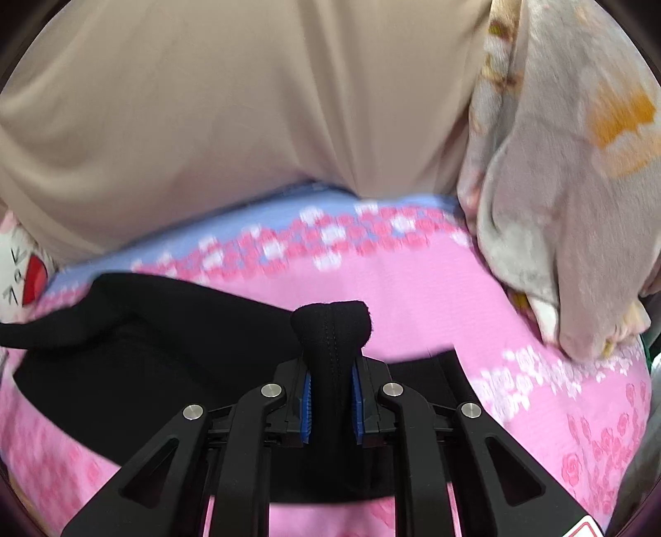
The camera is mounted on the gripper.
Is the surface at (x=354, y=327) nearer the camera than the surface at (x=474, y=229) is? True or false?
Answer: True.
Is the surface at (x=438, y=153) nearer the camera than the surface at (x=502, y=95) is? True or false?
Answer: False.
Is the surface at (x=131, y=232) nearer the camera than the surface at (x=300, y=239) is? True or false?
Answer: False.
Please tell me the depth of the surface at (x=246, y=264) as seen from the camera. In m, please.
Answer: Somewhere near 0.356 m.
